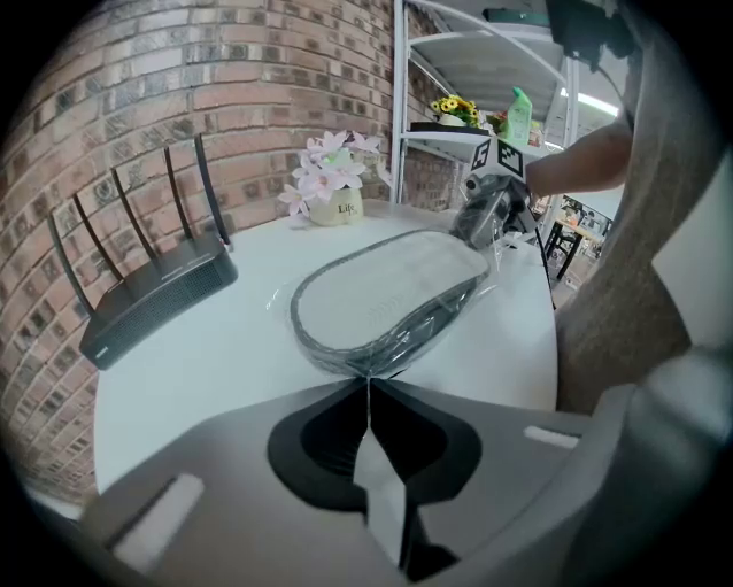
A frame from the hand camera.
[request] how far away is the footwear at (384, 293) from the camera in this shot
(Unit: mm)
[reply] 202 mm
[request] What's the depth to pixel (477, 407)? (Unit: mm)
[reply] 61 mm
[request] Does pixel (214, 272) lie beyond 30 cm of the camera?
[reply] no
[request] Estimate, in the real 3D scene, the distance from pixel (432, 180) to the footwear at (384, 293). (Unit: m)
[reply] 1.121 m
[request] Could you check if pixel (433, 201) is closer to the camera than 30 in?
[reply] no
